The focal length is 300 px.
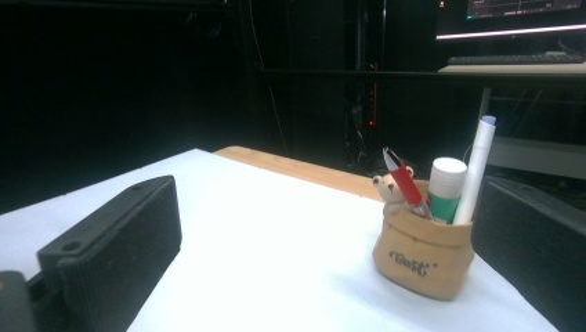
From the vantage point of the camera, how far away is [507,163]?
56.82 inches

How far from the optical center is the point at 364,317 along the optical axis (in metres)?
0.24

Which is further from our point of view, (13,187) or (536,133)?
(536,133)

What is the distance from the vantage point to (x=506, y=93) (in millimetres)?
1521

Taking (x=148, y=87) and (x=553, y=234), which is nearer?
(x=553, y=234)

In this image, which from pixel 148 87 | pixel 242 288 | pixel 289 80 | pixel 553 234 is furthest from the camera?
pixel 289 80

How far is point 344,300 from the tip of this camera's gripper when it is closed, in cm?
18.2

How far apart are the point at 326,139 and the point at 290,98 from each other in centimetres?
29.9

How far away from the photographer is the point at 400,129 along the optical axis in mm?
1903

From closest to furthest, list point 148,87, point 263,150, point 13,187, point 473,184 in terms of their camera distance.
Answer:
point 473,184 → point 13,187 → point 148,87 → point 263,150

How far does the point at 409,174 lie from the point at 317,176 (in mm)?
321

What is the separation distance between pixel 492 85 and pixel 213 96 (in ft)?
3.54

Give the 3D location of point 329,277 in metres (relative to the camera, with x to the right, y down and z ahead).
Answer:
(0.033, 0.104, 0.281)

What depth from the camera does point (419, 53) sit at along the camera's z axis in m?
1.72

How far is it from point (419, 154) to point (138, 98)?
1.51m

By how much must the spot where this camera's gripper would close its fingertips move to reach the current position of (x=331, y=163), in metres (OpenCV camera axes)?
(0.191, -0.017, 1.520)

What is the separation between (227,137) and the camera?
4.812 feet

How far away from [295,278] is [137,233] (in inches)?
9.36

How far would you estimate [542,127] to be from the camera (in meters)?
1.56

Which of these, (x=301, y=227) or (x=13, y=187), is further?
(x=13, y=187)

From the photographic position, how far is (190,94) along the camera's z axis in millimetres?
1287

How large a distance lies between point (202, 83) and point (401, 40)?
119.5 centimetres

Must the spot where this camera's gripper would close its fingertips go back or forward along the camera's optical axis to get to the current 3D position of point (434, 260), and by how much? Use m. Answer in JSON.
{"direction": "forward", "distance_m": 0.118}

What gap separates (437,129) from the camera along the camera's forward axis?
1642 mm

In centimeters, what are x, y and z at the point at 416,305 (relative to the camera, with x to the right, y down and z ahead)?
(10.0, 11.4, 24.5)

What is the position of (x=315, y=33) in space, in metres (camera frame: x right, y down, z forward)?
(0.101, -0.615, 1.395)

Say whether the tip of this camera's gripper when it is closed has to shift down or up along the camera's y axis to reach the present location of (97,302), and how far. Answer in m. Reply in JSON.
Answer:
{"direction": "down", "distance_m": 0.019}
